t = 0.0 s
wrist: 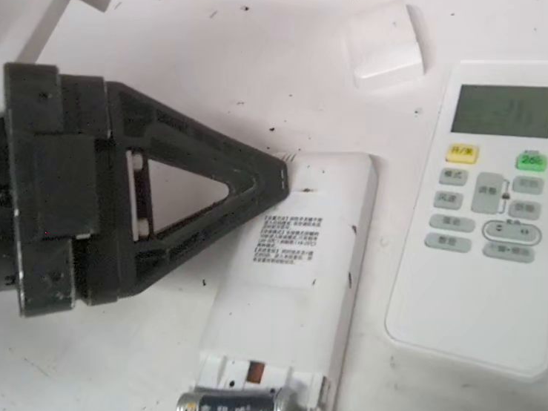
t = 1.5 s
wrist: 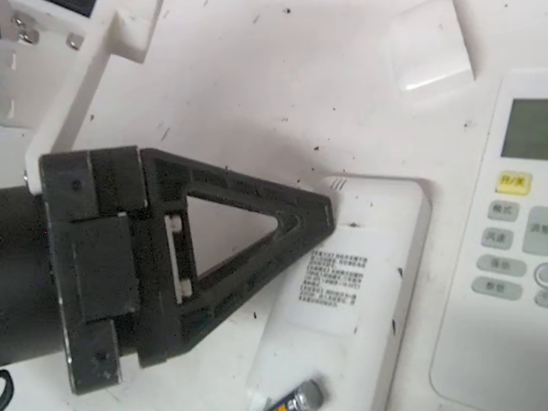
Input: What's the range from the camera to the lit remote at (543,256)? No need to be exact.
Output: 163 mm
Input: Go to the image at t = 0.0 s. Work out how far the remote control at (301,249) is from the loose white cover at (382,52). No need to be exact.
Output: 113 mm
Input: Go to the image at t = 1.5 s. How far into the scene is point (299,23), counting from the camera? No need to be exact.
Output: 312 mm
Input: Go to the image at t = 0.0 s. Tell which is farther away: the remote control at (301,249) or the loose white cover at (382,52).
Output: the loose white cover
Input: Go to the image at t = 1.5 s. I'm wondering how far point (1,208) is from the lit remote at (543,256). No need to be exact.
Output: 178 mm
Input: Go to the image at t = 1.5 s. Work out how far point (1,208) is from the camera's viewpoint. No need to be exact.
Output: 167 mm
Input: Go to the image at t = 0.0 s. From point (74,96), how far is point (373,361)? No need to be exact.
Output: 129 mm
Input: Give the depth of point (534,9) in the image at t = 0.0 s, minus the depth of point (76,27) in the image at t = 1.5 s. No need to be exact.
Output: 70 mm
